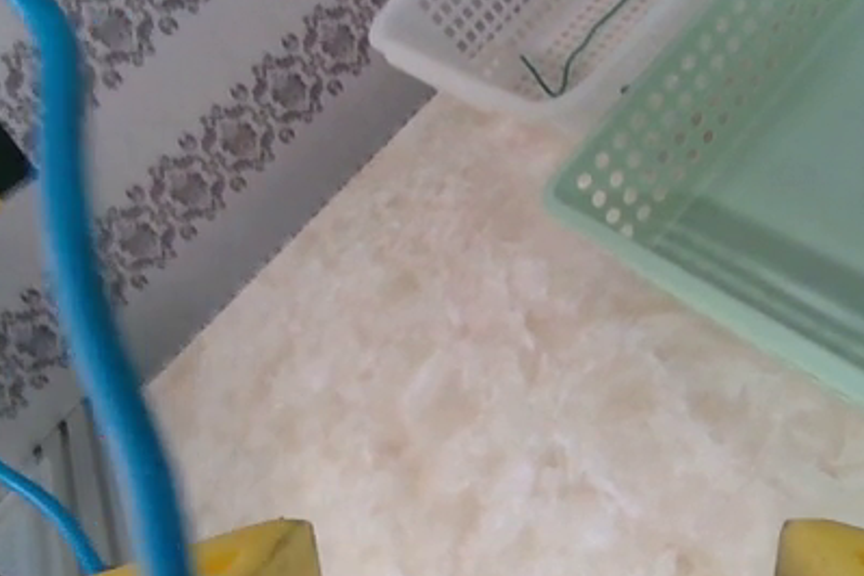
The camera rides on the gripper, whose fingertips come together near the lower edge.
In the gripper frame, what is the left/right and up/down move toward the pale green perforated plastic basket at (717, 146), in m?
It's 0.103m to the right and 0.095m down.
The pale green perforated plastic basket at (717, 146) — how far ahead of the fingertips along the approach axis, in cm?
40.5cm more.
